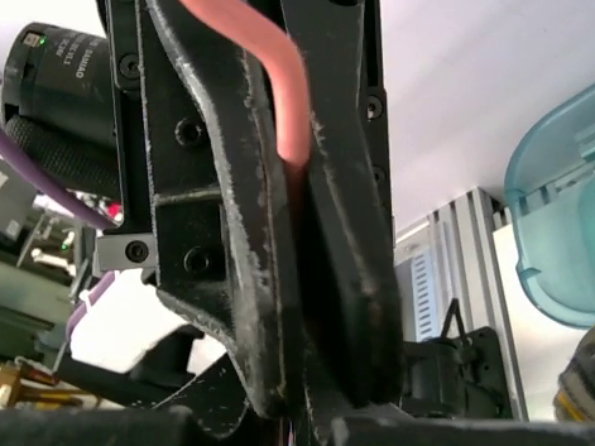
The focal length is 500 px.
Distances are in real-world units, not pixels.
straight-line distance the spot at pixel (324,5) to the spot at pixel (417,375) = 42.1 cm
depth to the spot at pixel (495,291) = 59.3 cm
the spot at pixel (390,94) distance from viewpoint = 57.4 cm
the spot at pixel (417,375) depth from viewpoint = 46.1 cm
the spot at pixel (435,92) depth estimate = 56.8 cm
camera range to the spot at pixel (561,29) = 49.2 cm
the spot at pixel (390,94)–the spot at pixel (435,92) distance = 5.0 cm
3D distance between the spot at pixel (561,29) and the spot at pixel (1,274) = 515.8 cm
